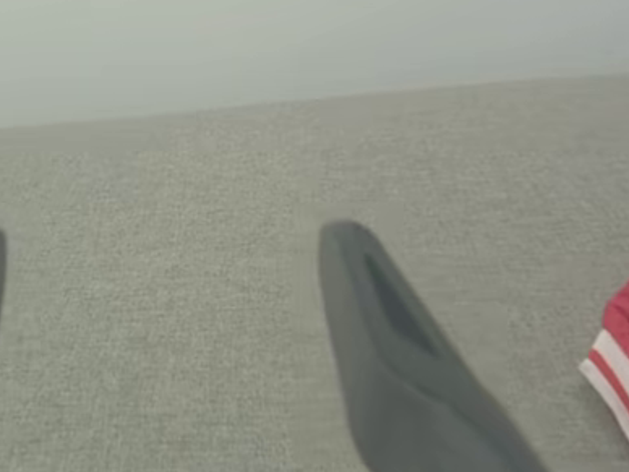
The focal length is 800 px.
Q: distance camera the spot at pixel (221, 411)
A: ~0.263 m
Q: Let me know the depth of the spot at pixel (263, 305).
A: ~0.306 m
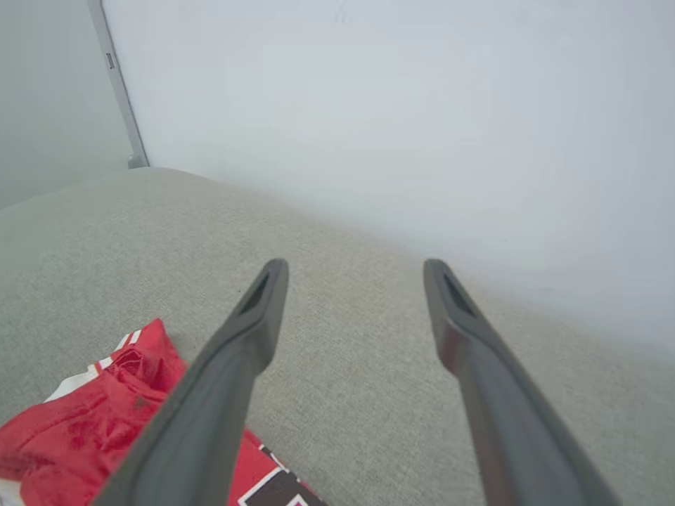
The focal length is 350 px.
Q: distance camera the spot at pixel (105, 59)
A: ~0.893 m
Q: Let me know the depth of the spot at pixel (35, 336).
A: ~0.312 m
